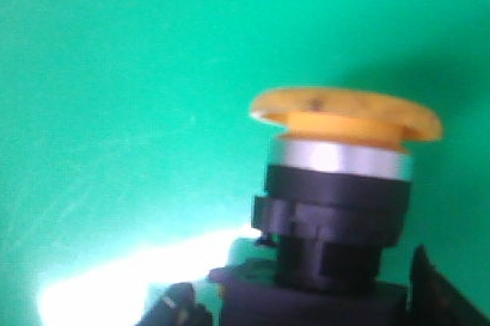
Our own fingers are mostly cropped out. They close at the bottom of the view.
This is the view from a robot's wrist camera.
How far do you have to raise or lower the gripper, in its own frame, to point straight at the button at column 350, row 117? 4.1 cm up
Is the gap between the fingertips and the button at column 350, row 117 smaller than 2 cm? nope
